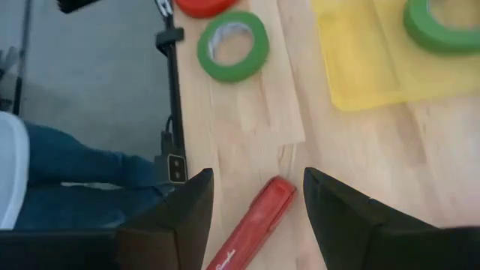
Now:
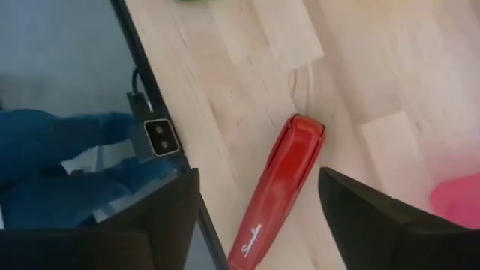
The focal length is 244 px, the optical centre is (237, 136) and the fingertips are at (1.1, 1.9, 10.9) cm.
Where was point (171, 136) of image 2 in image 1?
[183, 170]
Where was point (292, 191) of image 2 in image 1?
[265, 229]
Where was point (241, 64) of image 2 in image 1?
[248, 132]
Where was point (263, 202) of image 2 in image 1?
[241, 233]
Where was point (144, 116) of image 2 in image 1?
[169, 150]
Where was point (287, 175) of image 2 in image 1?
[263, 216]
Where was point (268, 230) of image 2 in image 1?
[239, 256]
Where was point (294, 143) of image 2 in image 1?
[272, 194]
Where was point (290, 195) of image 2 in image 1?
[263, 232]
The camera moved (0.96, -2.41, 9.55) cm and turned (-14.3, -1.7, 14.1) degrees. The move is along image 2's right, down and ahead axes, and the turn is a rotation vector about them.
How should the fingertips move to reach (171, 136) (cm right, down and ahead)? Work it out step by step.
In image 1: (183, 170)
Lens distortion: small
Corrected for the turn = (183, 170) rotated by (14.3, 1.7, -14.1) degrees = (193, 120)
Shift in x = 193 - 171 = 22 px
Pixels from centre = 193 - 237 = -44 px
Depth = (focal length * move right - pixels from centre * move ahead) / shift = (244 * 0.96 - (-44) * 9.55) / 22 = (234.24 - (-420.2)) / 22 = 654.44 / 22 = 29.7 cm
Right of the camera = (x - centre x) * depth / focal length = (171 - 237) * 29.7 / 244 = -8.0 cm
Down from the camera = (y - centre y) * depth / focal length = (136 - 136) * 29.7 / 244 = 0.0 cm
Offset = (right, down, depth) - fingertips = (-8.0, 0.0, 29.7) - (1.1, 1.9, 10.9) = (-9.1, -1.9, 18.8) cm
Would the fingertips close on that exact spot? no
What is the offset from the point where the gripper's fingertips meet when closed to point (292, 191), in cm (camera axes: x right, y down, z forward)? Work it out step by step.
In image 1: (265, 229)
Lens distortion: small
Corrected for the turn = (265, 229) rotated by (14.3, 1.7, -14.1) degrees = (284, 155)
Shift in y = 155 - 191 = -36 px
Pixels from centre = 155 - 136 = 19 px
Depth = (focal length * move down - pixels from centre * move ahead) / shift = (244 * (-2.41) - 19 * 9.55) / (-36) = (-588.04 - 181.45) / (-36) = -769.49 / (-36) = 21.4 cm
Right of the camera = (x - centre x) * depth / focal length = (292 - 237) * 21.4 / 244 = 4.8 cm
Down from the camera = (y - centre y) * depth / focal length = (191 - 136) * 21.4 / 244 = 4.8 cm
Offset = (right, down, depth) - fingertips = (4.8, 4.8, 21.4) - (1.1, 1.9, 10.9) = (3.7, 2.9, 10.5) cm
Would the fingertips close on that exact spot? no
